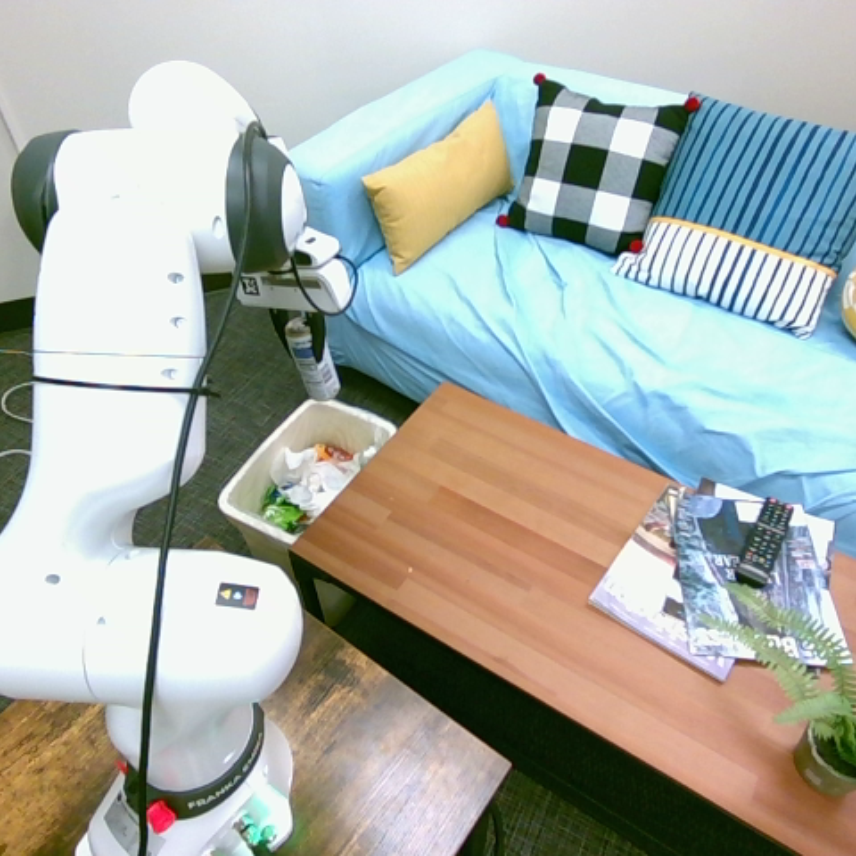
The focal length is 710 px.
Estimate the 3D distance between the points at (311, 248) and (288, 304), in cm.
11.4
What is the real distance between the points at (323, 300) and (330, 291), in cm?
2.6
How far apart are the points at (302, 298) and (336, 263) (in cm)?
7.9
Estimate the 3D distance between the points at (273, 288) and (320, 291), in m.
0.085
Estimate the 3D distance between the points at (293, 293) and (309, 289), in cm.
3.3
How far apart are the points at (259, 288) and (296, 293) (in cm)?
7.0
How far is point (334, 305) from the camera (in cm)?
106.1
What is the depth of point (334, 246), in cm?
104.5
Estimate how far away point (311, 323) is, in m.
1.113
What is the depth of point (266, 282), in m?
1.095
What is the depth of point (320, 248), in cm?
102.4
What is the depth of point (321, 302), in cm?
106.9
